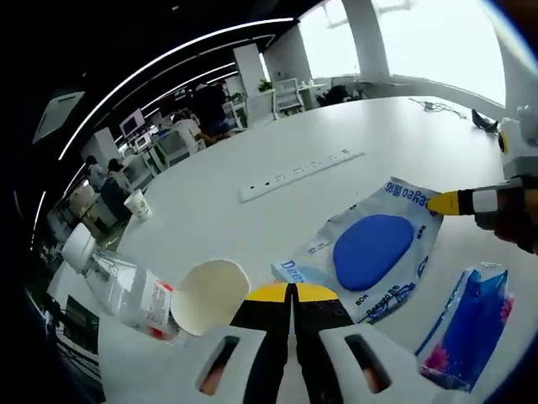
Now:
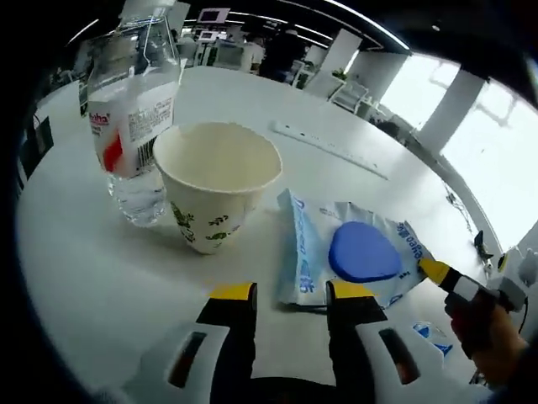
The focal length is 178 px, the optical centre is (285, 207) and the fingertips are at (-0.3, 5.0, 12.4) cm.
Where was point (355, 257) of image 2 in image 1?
[360, 263]
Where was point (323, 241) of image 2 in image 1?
[329, 274]
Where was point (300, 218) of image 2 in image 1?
[296, 276]
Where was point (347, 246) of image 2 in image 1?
[348, 260]
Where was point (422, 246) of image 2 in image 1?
[420, 189]
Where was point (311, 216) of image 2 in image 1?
[306, 263]
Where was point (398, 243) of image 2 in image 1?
[397, 206]
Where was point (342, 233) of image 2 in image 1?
[337, 253]
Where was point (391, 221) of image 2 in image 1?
[377, 192]
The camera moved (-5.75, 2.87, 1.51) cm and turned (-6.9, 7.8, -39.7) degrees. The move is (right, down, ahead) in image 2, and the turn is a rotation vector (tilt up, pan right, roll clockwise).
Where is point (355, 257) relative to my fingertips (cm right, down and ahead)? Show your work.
Same point in image 1: (360, 263)
Lens distortion: small
With the camera's turn undone = (360, 263) rotated by (6.9, -7.8, 39.7) degrees = (291, 265)
Parallax in x = 291 - 355 = -64 px
Pixels from centre = 291 - 285 = 6 px
Depth = (focal length · move right - pixels from centre · move ahead) / parallax = (178 · (-5.75) - 6 · 1.51) / (-64) = (-1023.5 - 9.06) / (-64) = -1032.56 / (-64) = 16.1 cm
Right of the camera ≈ 6.9 cm
Down from the camera ≈ 4.9 cm
From the fingertips = (right, down, depth) - fingertips = (6.9, 4.9, 16.1) - (-0.3, 5.0, 12.4) = (7.2, -0.1, 3.7) cm
Between the fingers? no
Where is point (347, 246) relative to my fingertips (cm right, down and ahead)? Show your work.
Same point in image 1: (348, 260)
Lens distortion: small
With the camera's turn undone = (348, 260) rotated by (6.9, -7.8, 39.7) degrees = (284, 256)
Parallax in x = 284 - 347 = -63 px
Pixels from centre = 284 - 285 = -1 px
Depth = (focal length · move right - pixels from centre · move ahead) / parallax = (178 · (-5.75) - (-1) · 1.51) / (-63) = (-1023.5 - (-1.51)) / (-63) = -1021.99 / (-63) = 16.2 cm
Right of the camera ≈ 6.0 cm
Down from the camera ≈ 3.8 cm
From the fingertips = (right, down, depth) - fingertips = (6.0, 3.8, 16.2) - (-0.3, 5.0, 12.4) = (6.3, -1.2, 3.8) cm
Between the fingers? no
